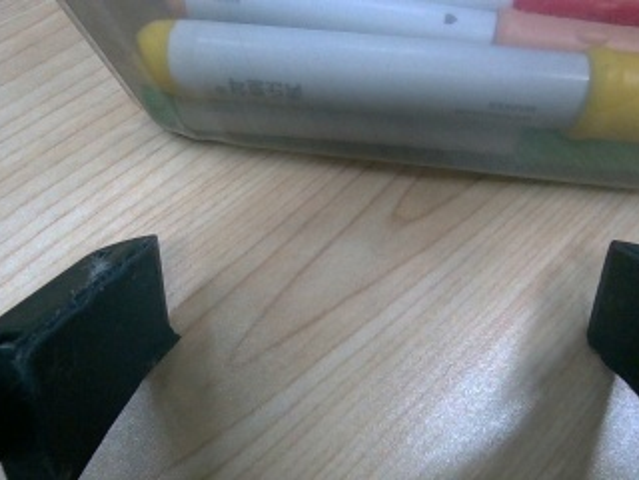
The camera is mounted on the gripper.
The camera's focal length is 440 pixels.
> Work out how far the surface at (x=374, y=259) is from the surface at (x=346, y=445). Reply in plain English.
Best guess: 42 mm.
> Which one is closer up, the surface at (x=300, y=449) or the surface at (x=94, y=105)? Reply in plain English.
The surface at (x=300, y=449) is nearer.
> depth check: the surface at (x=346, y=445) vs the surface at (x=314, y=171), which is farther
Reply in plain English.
The surface at (x=314, y=171), it's more distant.
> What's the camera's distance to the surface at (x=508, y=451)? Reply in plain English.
It's 87 mm away.
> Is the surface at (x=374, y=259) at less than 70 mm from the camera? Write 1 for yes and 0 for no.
0
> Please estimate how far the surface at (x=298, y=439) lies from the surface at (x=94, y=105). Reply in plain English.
Just about 106 mm.
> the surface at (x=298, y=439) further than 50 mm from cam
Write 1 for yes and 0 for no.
1
